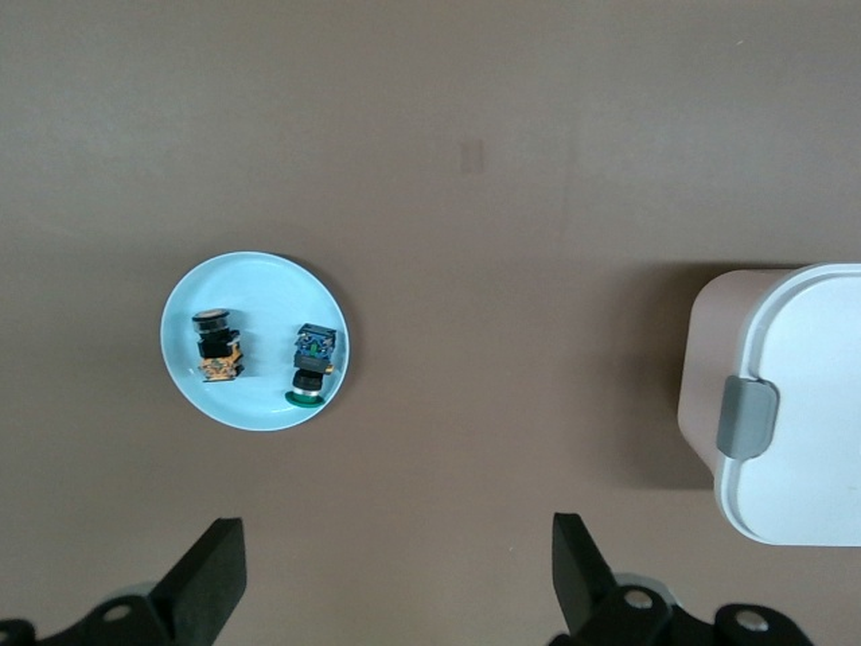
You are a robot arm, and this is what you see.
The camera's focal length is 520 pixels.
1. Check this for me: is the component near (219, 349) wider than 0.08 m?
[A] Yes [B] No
B
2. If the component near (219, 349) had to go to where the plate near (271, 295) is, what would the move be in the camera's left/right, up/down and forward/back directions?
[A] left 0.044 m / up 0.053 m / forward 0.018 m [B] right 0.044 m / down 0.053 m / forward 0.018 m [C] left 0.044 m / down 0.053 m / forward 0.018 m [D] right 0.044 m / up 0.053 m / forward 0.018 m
D
